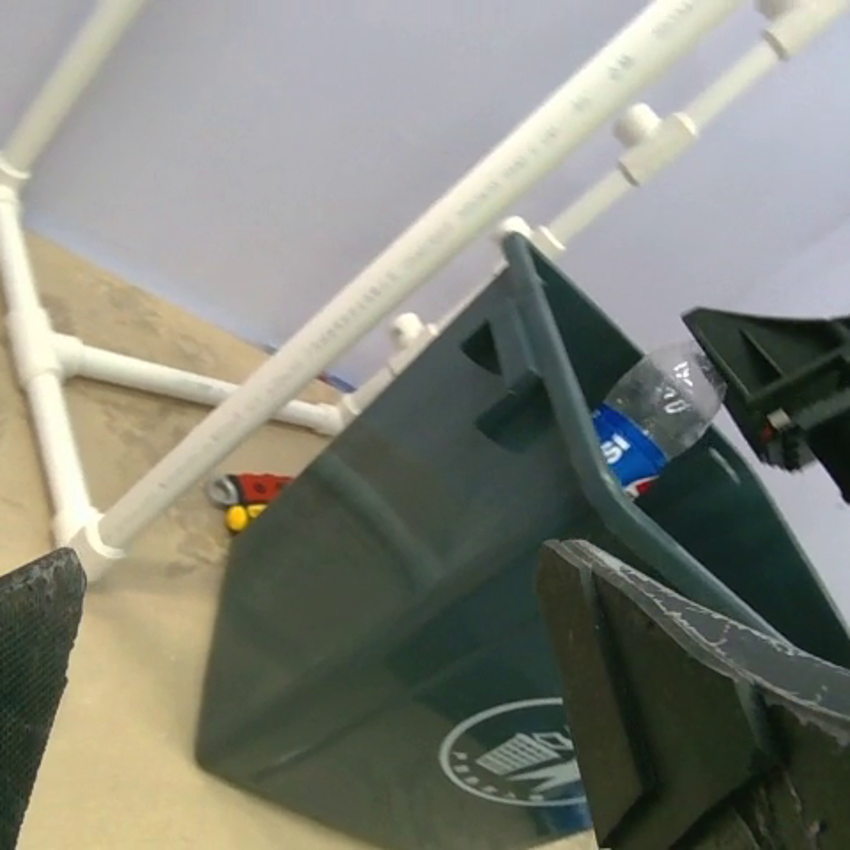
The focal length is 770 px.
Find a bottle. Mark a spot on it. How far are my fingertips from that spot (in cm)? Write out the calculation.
Where the fingertips would meet: pixel (324, 555), depth ≈ 14.8 cm
Bottle: pixel (657, 411), depth ≈ 47.9 cm
Ahead = object depth - fingertip depth = 47.9 - 14.8 = 33.1 cm
Right of the fingertips ≈ 19.3 cm
Down from the fingertips ≈ -3.5 cm
Straight-line distance = sqrt(ahead^2 + right^2 + down^2) = sqrt(33.1^2 + 19.3^2 + (-3.5)^2) = 38.5 cm
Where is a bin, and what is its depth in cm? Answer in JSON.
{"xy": [381, 721], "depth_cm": 43.6}
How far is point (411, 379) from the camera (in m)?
0.510
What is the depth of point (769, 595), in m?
0.552
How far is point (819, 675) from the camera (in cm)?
8.3
